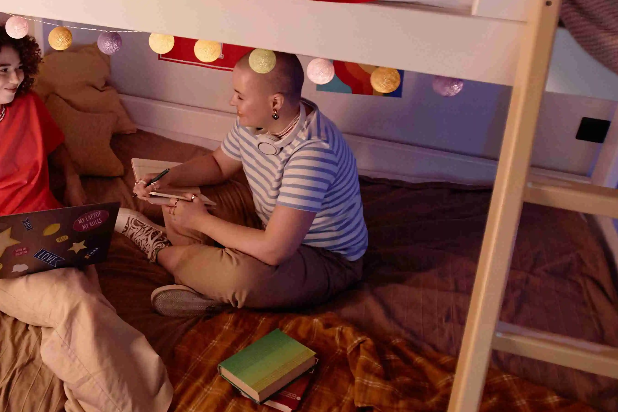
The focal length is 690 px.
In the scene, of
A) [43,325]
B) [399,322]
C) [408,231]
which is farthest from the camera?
[408,231]

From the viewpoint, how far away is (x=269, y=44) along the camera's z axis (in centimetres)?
143

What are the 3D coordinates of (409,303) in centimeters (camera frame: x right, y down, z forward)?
(26, 26, 213)

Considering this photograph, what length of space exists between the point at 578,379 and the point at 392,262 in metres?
0.57

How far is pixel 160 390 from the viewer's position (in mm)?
1686

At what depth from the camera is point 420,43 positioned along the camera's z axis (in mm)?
1408

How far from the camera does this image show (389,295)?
2.15 metres

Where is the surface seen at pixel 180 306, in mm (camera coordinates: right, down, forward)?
(-359, 276, 1927)

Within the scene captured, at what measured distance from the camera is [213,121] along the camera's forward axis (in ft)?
9.19

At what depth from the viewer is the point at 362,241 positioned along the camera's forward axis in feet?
7.13

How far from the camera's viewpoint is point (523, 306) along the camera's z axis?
218cm

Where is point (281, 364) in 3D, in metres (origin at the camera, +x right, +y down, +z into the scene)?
(-0.08, 0.38, 1.76)

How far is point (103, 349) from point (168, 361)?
0.22 metres

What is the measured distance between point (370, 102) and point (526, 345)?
153 cm

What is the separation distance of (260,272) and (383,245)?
1.90 ft

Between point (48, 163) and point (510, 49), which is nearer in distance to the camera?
point (510, 49)

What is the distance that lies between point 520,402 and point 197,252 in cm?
85

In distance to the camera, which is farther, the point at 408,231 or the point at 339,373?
the point at 408,231

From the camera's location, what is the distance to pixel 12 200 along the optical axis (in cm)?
188

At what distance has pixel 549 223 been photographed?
101 inches

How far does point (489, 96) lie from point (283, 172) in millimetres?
1117

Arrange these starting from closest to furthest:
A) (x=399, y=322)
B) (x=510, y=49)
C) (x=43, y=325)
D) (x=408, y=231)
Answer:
1. (x=510, y=49)
2. (x=43, y=325)
3. (x=399, y=322)
4. (x=408, y=231)

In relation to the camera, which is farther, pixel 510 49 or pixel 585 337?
pixel 585 337
